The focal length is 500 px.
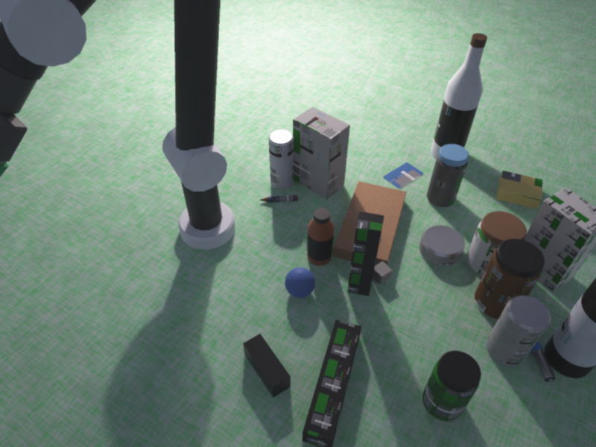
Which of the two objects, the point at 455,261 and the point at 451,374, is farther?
the point at 455,261

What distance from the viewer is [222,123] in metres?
1.305

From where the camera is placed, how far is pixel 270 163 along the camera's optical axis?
108.8 centimetres

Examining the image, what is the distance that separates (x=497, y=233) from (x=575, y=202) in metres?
0.141

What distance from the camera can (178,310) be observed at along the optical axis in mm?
913

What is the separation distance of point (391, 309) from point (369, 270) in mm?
95

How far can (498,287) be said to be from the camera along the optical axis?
0.845m

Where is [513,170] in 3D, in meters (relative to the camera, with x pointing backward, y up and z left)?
(-1.183, 0.125, -0.514)

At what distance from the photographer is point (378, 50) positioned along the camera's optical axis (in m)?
1.574

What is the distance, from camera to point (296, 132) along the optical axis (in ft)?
3.438

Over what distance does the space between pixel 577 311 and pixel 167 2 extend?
1665mm

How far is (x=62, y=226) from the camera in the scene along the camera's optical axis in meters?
1.051

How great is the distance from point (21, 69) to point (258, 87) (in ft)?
2.824

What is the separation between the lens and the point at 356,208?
3.457ft

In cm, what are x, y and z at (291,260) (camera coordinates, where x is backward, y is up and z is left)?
(-99.4, -7.4, 1.3)

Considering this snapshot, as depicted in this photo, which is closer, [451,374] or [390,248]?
[451,374]

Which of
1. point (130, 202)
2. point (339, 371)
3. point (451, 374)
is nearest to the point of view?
point (451, 374)

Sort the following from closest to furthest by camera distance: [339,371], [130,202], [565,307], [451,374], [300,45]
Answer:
[451,374], [339,371], [565,307], [130,202], [300,45]

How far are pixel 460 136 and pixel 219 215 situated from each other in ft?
1.905

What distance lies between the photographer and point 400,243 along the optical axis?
40.36 inches

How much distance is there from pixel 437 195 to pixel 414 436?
513 mm

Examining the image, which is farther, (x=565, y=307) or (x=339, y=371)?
(x=565, y=307)

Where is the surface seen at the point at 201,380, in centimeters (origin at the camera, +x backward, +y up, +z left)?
(-82.1, -25.9, 15.9)
